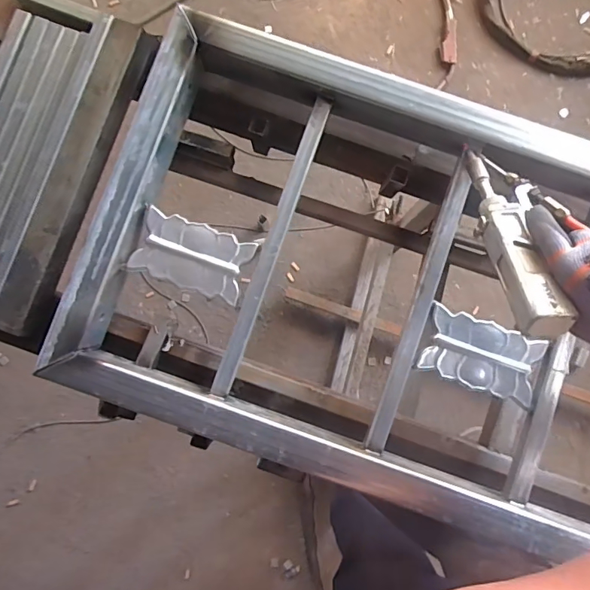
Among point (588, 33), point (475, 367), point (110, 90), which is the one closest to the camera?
point (475, 367)

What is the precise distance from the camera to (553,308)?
0.37 meters

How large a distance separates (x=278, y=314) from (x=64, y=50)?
89.3 cm

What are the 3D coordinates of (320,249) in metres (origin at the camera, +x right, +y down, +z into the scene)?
(0.083, -0.146, 1.458)

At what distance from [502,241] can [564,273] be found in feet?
0.21

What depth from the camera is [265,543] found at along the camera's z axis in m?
1.39

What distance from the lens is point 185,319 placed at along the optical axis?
1.43 metres

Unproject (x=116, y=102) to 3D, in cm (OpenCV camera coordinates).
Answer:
(-22.8, -24.6, 58.3)

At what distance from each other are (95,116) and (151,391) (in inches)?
14.05

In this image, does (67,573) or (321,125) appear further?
(67,573)

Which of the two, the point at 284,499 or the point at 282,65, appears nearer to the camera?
the point at 282,65

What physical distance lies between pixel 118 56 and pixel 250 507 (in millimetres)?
1249

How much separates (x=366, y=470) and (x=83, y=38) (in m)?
0.64

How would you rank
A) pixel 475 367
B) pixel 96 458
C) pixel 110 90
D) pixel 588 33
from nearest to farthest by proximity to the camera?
pixel 475 367
pixel 110 90
pixel 96 458
pixel 588 33

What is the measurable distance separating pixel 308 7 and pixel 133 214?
1394 millimetres

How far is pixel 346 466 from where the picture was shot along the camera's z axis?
0.48 m

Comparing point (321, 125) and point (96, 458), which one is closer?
point (321, 125)

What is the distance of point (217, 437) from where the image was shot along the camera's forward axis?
1.614ft

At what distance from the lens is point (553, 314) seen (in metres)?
0.37

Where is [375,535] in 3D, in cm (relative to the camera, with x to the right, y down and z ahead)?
(13.6, 40.4, 76.6)

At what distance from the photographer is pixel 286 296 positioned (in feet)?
4.49

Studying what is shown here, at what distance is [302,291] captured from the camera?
1372 mm

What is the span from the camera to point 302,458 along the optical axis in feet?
1.58
